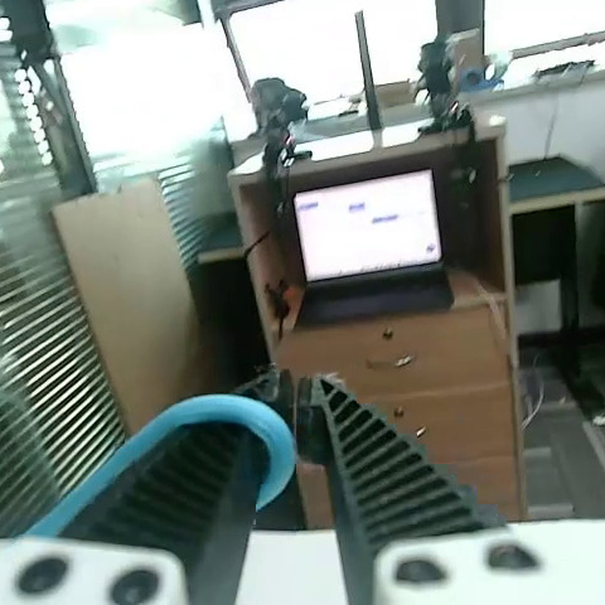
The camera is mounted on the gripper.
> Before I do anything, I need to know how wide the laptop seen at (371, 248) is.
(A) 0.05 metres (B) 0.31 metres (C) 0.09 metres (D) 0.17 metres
(B)
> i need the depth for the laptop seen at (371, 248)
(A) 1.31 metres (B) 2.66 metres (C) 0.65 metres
(A)
